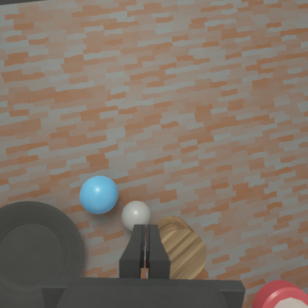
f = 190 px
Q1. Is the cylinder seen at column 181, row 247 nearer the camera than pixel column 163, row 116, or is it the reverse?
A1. The cylinder seen at column 181, row 247

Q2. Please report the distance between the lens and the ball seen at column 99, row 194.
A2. ~21.8 cm

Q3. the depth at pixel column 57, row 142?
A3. ~26.1 cm

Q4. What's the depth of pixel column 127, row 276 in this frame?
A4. ~9.5 cm

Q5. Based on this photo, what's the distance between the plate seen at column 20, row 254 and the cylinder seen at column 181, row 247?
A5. ~21.1 cm

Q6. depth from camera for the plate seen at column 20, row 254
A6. ~24.4 cm

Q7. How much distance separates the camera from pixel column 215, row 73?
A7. ~29.6 cm

